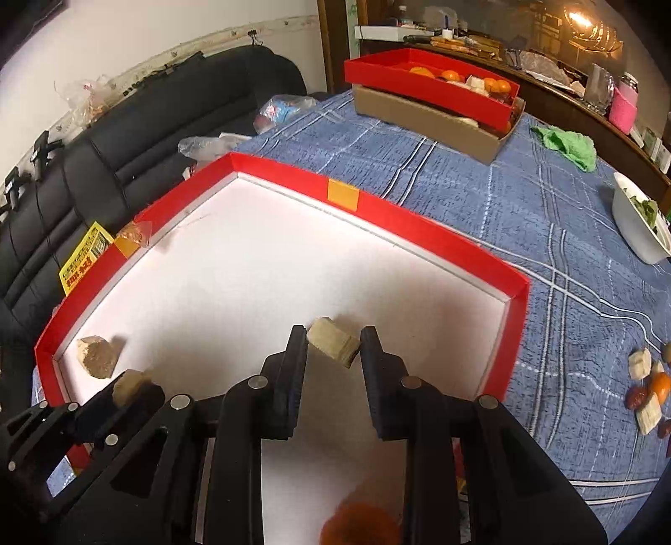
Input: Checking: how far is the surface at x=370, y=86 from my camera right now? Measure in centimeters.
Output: It's roughly 28.4 centimeters from the lens.
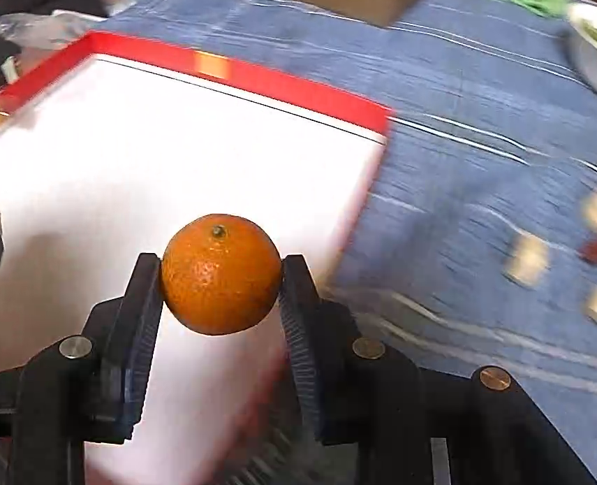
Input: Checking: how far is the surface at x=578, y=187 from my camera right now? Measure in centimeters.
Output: It's roughly 25.5 centimeters from the lens.
